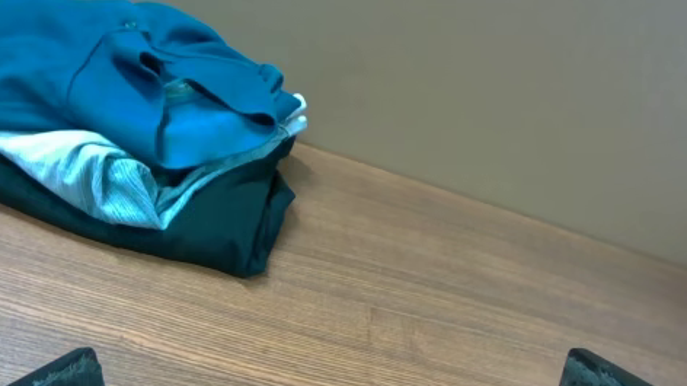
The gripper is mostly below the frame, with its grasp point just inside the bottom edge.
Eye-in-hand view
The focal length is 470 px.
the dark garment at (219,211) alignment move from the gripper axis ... Left: 9.0 cm, down: 9.4 cm
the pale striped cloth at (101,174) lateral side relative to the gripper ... Left
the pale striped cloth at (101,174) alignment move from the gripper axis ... Left: 16.1 cm, down: 5.1 cm
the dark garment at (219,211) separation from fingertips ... 28.7 cm
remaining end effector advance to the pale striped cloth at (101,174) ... 22.9 cm
